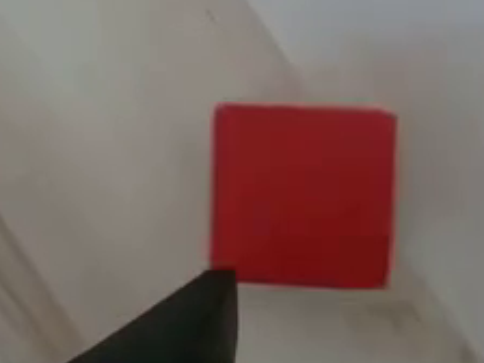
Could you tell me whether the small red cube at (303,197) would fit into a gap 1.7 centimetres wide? no
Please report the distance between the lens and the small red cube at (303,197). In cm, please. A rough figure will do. approx. 11 centimetres
